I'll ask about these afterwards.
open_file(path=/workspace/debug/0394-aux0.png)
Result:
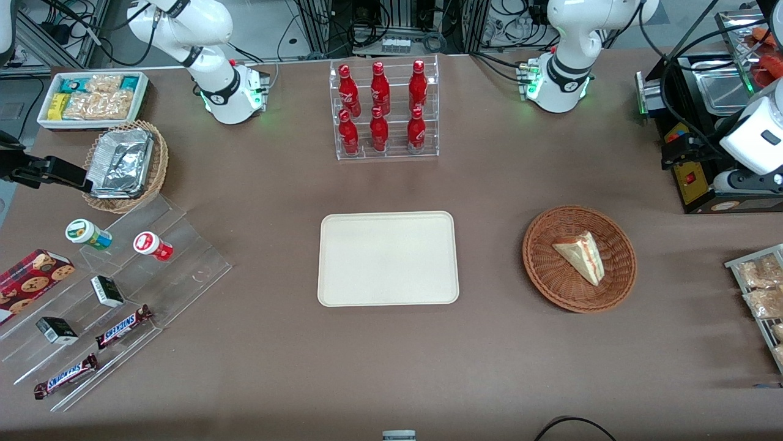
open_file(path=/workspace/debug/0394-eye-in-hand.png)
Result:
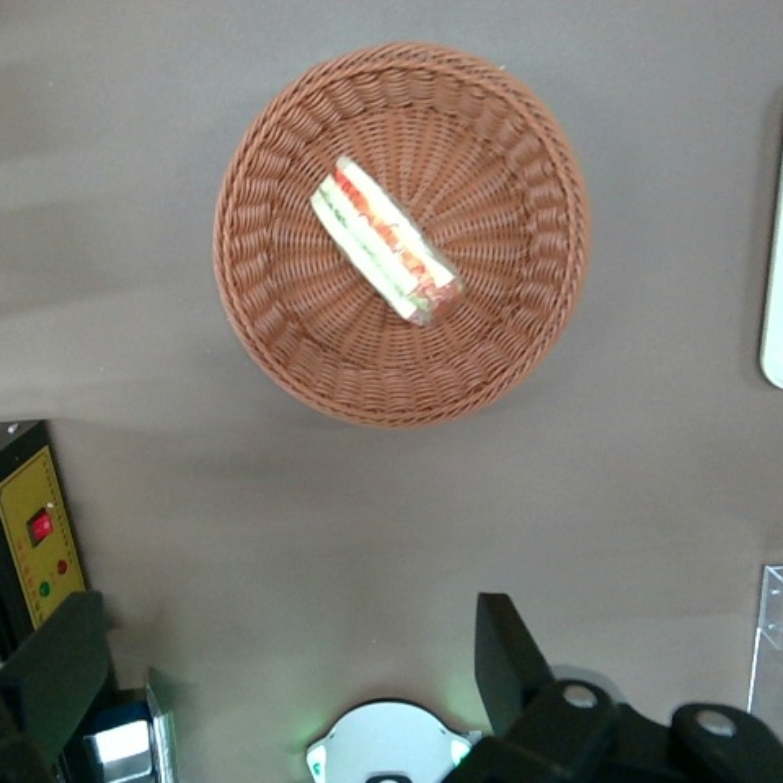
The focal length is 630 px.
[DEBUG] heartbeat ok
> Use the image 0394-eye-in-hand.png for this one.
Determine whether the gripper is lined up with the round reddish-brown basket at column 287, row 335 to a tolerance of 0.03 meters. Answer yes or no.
no
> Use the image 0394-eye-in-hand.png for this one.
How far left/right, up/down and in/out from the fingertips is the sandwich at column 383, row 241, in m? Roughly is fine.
0.04 meters right, then 0.12 meters up, then 0.32 meters forward
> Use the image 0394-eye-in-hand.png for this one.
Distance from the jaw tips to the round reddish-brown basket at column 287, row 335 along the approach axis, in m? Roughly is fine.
0.41 meters
